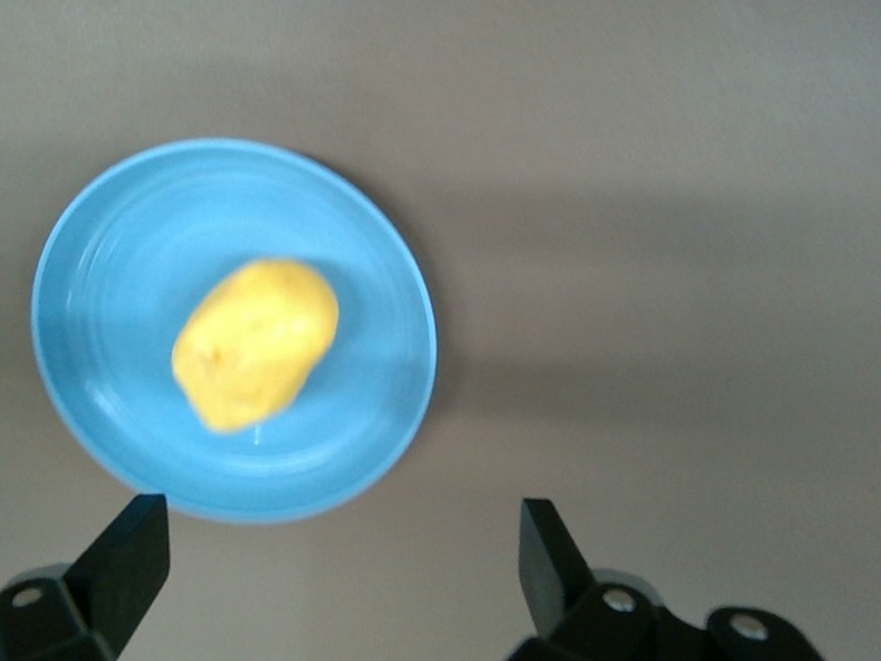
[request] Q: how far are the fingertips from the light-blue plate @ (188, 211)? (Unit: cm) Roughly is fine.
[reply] 18 cm
